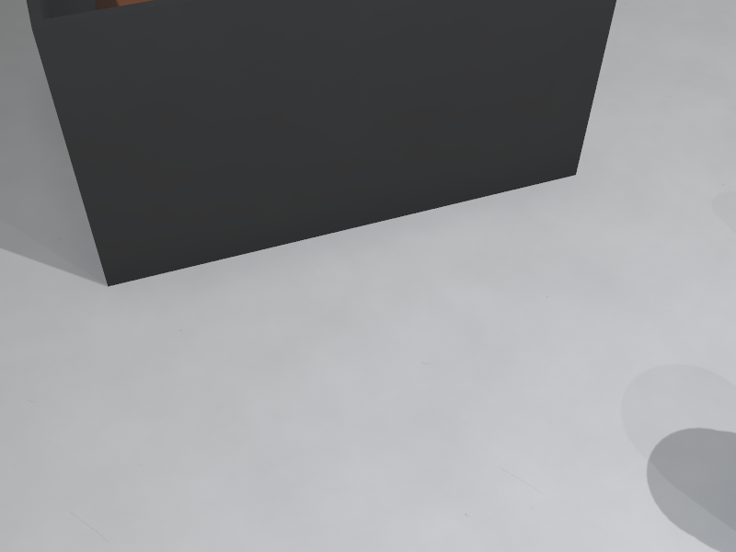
<question>Between the spot at column 239, row 23 and the spot at column 308, row 191, what's closest to the camera?</question>
<answer>spot at column 239, row 23</answer>
<question>Of the spot at column 498, row 173 and the spot at column 489, row 435, which lies nearer to the camera?</question>
<answer>spot at column 489, row 435</answer>
<question>Estimate the camera's range to the spot at column 575, row 55. Use inches.</question>
<answer>27.1</answer>
<question>Find the distance between the spot at column 542, row 145 and the camera. Use inches.</question>
<answer>29.3</answer>
<question>is the spot at column 519, row 38 further away than 10 inches from cam</question>
<answer>Yep</answer>
